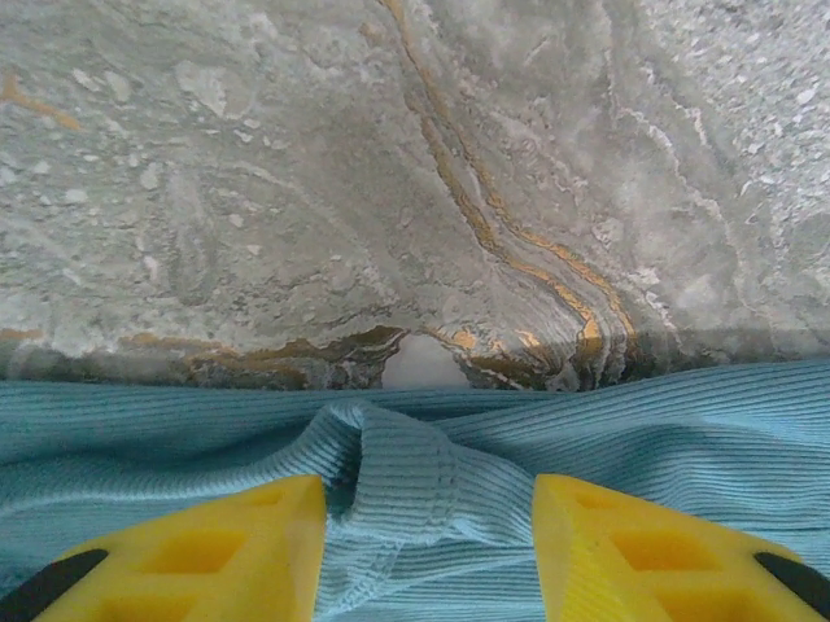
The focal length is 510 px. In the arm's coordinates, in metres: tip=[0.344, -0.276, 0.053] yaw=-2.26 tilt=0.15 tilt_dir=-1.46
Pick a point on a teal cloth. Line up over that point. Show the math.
Teal cloth: at (428, 472)
Where the gripper would land: (423, 470)
Offset right in the image ≈ 0.001 m
Offset up in the image ≈ -0.001 m
Image right, in the arm's axes = (cos(yaw), sin(yaw)) = (cos(-2.26), sin(-2.26)) = (-0.636, -0.772)
Image up, in the arm's axes = (-sin(yaw), cos(yaw)) = (0.772, -0.636)
Move = offset right × image right + offset up × image up = 0.001 × (-0.636, -0.772) + (-0.001) × (0.772, -0.636) = (-0.001, 0.000) m
Target = tip + move = (0.344, -0.276) + (-0.001, 0.000) = (0.343, -0.276) m
Distance to move = √((-0.001)² + 0.000²) = 0.001 m
Lined up already (within 0.02 m)? 0.001 < 0.02, so yes
